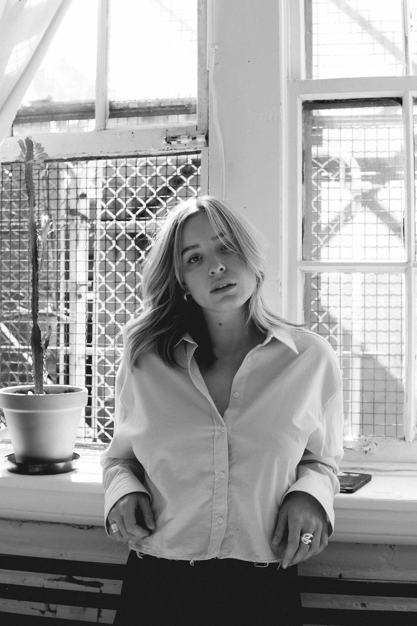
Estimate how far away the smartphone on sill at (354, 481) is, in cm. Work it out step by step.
Opposite edges: (337, 478), (371, 478)
Real span ≈ 9.1 cm
Apparent span = 371 − 337 = 34 px
Focal length ≈ 540 px
Distance = focal length × real span ÷ apparent span = 540 × 9.1 ÷ 34 = 144.5 cm
